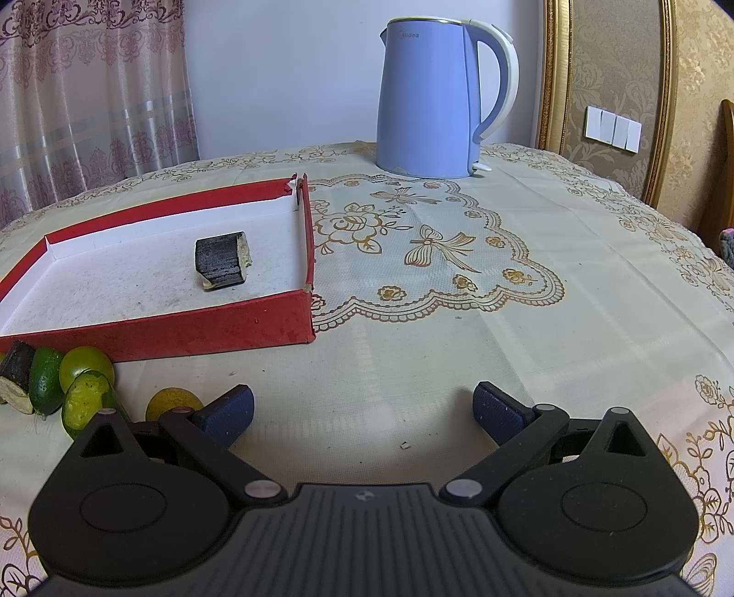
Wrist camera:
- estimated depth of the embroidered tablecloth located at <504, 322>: 20 centimetres
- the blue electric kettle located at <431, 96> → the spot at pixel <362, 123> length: 69 centimetres
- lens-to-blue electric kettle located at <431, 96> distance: 38 centimetres
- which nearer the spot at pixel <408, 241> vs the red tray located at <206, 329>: The red tray located at <206, 329>
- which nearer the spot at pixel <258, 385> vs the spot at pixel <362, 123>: The spot at pixel <258, 385>
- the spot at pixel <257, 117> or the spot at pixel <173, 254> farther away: The spot at pixel <257, 117>
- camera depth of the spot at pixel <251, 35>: 85 centimetres
